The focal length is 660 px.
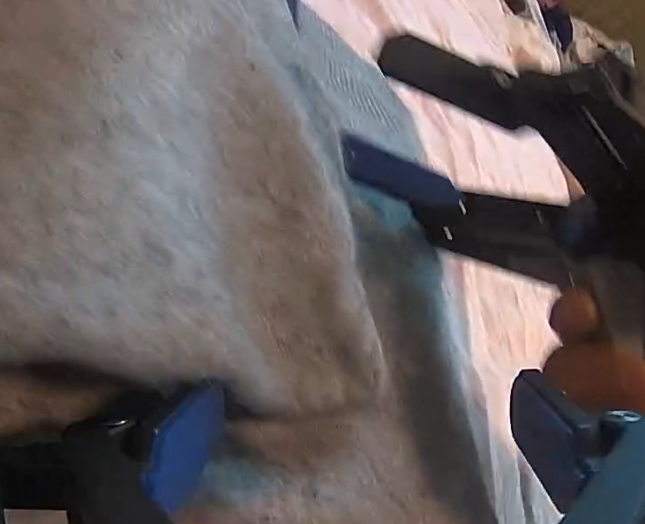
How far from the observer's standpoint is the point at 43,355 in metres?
0.102

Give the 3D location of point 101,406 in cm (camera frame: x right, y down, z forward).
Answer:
(-3.9, 2.5, 10.9)

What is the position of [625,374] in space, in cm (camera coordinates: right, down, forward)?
(10.1, 3.9, 20.5)

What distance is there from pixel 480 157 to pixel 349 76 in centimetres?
17.2

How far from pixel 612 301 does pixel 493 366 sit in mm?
123

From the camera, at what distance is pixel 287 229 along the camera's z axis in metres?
0.167

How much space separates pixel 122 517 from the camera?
7.5 centimetres

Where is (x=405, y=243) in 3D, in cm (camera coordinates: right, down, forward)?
(3.3, -0.7, 26.5)

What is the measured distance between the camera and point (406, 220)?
267 millimetres

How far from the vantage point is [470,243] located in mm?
263

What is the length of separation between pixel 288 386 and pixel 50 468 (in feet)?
0.246

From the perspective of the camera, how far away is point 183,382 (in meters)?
0.121

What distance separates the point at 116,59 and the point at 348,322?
84mm

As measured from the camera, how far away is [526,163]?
0.579 metres

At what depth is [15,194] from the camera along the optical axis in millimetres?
113

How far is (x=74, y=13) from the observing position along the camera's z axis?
0.138 metres
